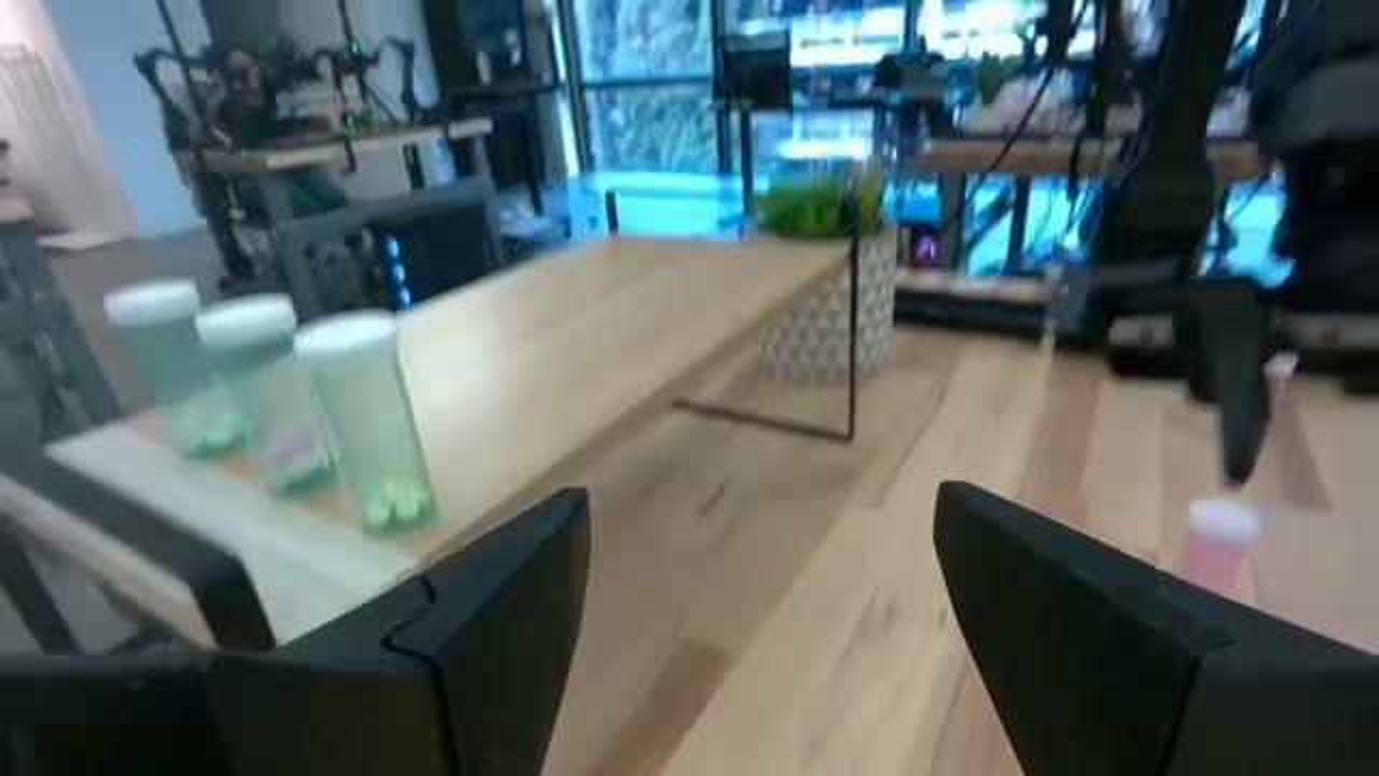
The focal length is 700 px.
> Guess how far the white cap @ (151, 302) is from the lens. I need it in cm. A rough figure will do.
about 24 centimeters
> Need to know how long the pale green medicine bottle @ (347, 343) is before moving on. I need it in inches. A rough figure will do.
about 3 inches
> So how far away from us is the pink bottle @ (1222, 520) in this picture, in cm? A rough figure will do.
about 32 centimeters
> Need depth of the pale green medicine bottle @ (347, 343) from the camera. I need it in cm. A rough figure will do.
about 19 centimeters
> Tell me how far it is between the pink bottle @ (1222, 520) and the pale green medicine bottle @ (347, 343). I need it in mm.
about 373 millimeters
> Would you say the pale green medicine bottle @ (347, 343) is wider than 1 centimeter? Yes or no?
yes
